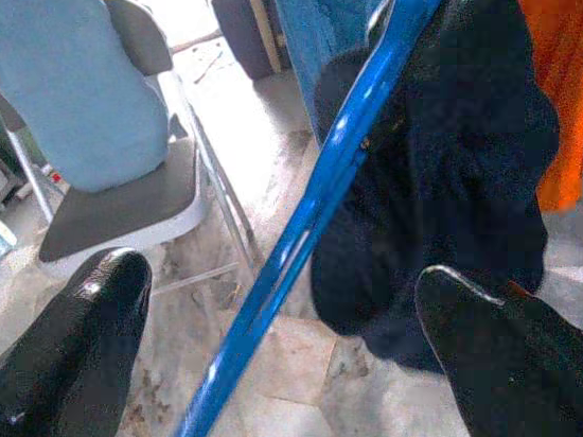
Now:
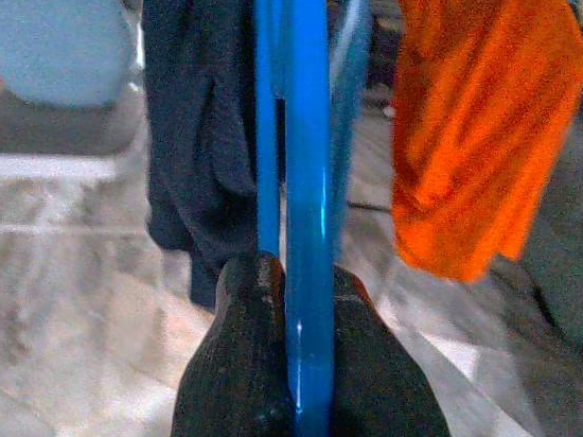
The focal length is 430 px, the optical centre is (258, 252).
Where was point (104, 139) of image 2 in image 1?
[168, 197]
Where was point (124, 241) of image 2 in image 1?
[216, 280]
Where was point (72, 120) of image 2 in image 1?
[135, 191]
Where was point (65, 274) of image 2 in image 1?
[176, 328]
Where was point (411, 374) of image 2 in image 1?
on the gripper
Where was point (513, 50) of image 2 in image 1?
out of view
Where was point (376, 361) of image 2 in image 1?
on the gripper
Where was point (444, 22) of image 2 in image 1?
out of view
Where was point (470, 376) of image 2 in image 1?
out of view
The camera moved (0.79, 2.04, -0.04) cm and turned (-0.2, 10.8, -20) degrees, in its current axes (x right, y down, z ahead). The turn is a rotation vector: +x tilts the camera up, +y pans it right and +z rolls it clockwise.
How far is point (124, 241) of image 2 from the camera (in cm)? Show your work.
Match in image 1: (216, 280)
Lens distortion: small
Without the rotation = (216, 280) rotated by (0.2, -10.8, 20) degrees = (126, 248)
Parallax in y = 248 - 241 = 7 px, too small to triangulate
Depth ≈ 116.8 cm
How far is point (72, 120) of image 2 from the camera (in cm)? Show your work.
Match in image 1: (135, 191)
Lens distortion: small
Without the rotation = (135, 191) rotated by (0.2, -10.8, 20) degrees = (74, 129)
Parallax in y = 129 - 120 = 9 px, too small to triangulate
Depth ≈ 85.7 cm
